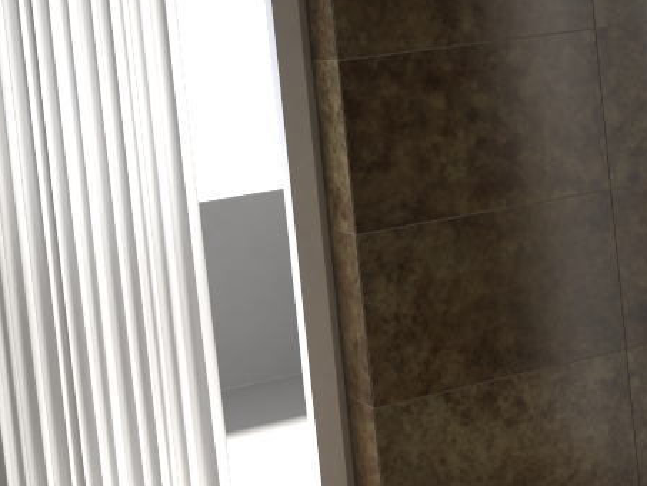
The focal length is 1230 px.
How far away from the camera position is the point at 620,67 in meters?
2.80

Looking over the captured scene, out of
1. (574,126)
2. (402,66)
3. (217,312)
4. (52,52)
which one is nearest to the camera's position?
(52,52)

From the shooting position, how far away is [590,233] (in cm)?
282

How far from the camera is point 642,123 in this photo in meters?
2.84

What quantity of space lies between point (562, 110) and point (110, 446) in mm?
1197

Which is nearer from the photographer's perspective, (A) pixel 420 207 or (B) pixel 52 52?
(B) pixel 52 52

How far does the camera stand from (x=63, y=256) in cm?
227

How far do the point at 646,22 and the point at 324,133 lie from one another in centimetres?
80

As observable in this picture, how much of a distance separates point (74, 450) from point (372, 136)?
0.85 meters

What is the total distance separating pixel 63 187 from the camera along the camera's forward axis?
7.33 feet

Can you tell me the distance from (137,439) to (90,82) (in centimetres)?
67

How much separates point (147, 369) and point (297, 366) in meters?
3.12

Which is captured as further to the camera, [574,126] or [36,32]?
[574,126]

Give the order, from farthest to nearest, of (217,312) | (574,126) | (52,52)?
1. (217,312)
2. (574,126)
3. (52,52)

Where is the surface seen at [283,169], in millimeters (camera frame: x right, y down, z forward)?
(-84, -155, 2611)

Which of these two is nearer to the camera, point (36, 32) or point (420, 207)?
point (36, 32)

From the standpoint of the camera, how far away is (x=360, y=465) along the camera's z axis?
2.73 m

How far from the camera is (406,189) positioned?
260 centimetres

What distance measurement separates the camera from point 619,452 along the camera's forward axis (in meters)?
2.92

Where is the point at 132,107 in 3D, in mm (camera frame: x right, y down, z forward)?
(-357, -250, 2285)

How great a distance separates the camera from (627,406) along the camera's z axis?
115 inches

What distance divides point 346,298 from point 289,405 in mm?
2474

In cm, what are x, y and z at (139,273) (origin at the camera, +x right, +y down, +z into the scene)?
(-35, 6, 236)
